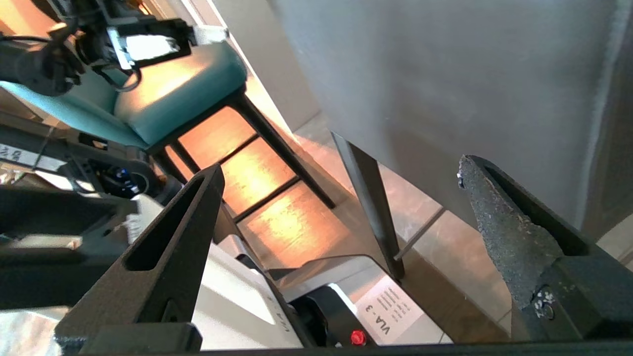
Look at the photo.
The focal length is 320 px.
Q1. Tell me how far into the scene the teal bar stool at x=178, y=93 sits, measured from the camera. A rough figure will do.
A1. 28 inches

Q2. How far away does the point at x=190, y=218 sit from the point where this was shot? A rough figure will do.
A2. 4 inches

Q3. What's the distance from my viewpoint to the point at x=208, y=320? A rough figure will do.
A3. 10 inches

Q4. How much distance separates the camera from the point at x=100, y=119? A rough figure will do.
A4. 27 inches

Q5. how far is the teal bar stool at x=178, y=93 from the point at x=208, y=320 in real life
A rough figure will do.
A5. 23 inches

Q6. How far off is the point at x=156, y=290 from whoever took this picture? A rough figure will do.
A6. 3 inches

Q7. The point at x=275, y=303 is how far from the camera? A rough figure will do.
A7. 17 inches

